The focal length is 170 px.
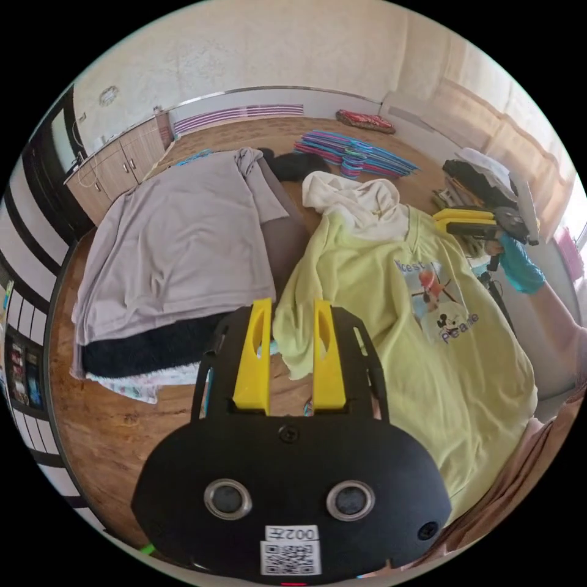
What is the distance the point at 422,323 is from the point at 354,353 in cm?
26.5

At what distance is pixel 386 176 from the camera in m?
0.612

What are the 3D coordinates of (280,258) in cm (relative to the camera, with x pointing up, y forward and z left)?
(7.2, 30.3, 2.8)

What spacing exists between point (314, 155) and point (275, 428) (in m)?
0.673

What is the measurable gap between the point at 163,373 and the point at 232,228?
33.9cm

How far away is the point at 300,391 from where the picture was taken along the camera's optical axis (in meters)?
0.771

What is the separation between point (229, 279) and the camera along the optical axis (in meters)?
0.264

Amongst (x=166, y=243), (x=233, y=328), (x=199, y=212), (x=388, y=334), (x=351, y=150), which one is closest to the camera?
(x=233, y=328)

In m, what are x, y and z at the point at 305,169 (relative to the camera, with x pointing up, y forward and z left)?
(0.414, 0.461, -0.028)

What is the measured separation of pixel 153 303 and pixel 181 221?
8.85 inches

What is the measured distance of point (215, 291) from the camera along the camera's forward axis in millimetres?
259

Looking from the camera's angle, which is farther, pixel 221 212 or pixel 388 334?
pixel 221 212

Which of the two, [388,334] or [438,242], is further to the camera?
[438,242]

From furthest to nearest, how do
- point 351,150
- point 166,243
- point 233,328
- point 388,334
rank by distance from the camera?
point 351,150 > point 166,243 > point 388,334 > point 233,328

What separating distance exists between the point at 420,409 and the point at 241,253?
365 mm

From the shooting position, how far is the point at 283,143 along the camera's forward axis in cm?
72.7

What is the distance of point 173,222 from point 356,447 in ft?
1.582

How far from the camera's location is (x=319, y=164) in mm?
470

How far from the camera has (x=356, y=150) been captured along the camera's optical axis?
424mm

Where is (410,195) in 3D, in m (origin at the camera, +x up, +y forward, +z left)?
(0.434, 0.555, -0.479)

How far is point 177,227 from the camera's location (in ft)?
1.041

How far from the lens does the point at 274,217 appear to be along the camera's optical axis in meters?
0.338

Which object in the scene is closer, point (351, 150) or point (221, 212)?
point (221, 212)
